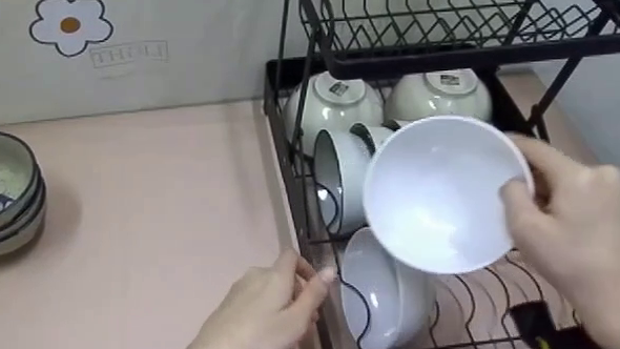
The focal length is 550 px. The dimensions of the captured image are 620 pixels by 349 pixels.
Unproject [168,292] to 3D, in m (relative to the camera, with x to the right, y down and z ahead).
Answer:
(-0.146, 0.121, 0.553)

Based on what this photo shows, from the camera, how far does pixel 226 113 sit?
72.5 cm

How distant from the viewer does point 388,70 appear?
43.4 centimetres

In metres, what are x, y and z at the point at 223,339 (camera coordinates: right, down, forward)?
(-0.060, 0.114, 0.376)

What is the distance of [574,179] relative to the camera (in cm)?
36.8

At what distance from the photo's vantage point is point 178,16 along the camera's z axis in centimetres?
60.2

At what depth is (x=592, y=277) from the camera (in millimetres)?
359

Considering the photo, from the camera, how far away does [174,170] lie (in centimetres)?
65.7

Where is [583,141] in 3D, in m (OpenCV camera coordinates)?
(0.343, -0.042, 0.766)

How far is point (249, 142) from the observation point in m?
0.699

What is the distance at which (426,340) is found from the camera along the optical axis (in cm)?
53.9

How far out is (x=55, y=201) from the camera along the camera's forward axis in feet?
1.998
